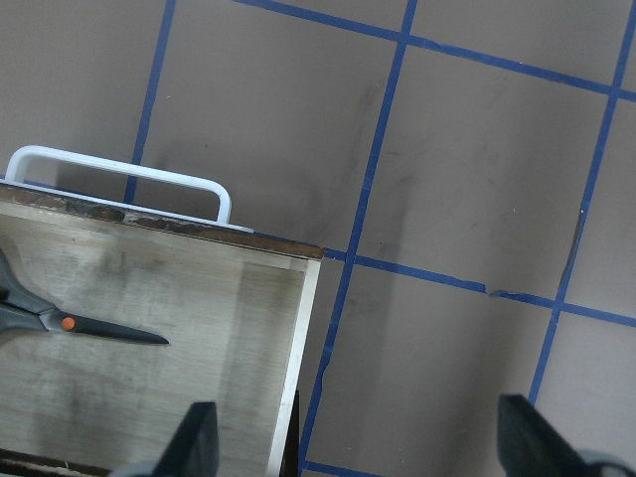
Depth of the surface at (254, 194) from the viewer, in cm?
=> 49 centimetres.
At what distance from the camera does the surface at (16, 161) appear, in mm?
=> 340 millimetres.
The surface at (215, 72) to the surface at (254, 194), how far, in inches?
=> 5 inches.
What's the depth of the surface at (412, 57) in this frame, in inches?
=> 19 inches.
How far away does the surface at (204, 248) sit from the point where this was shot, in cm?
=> 33 centimetres.
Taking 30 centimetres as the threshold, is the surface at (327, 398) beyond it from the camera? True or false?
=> True.
